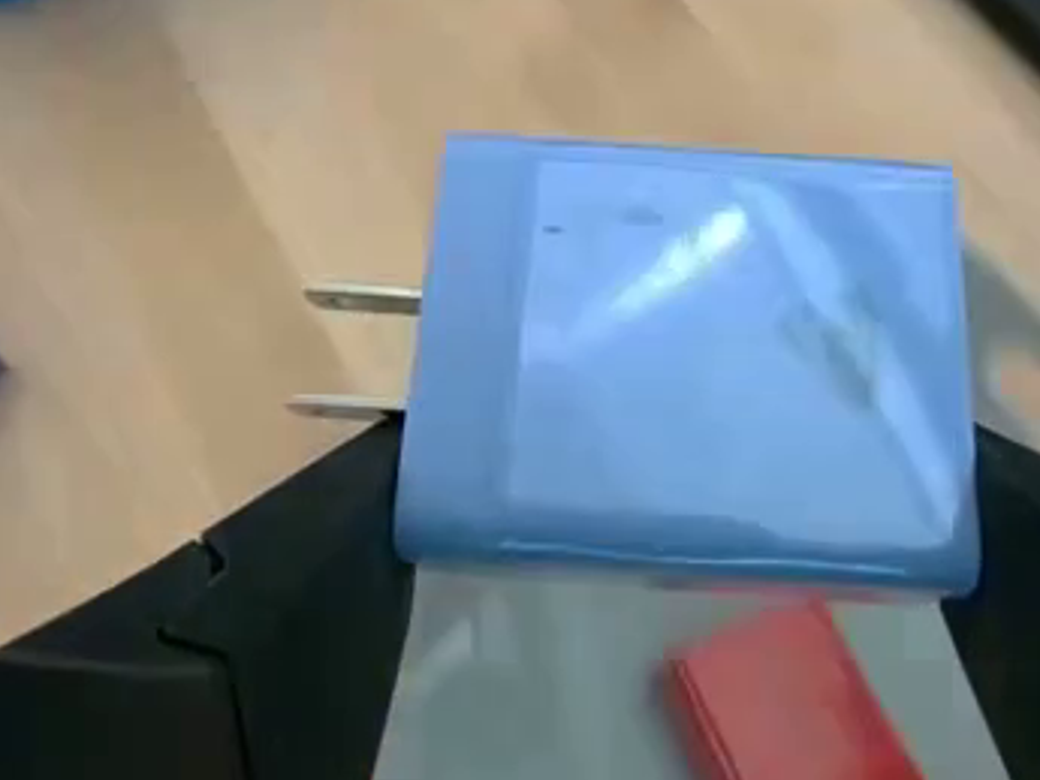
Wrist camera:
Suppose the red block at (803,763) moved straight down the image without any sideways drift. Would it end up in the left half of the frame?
no
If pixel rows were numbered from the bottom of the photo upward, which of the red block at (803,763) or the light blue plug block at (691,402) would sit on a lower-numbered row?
the red block
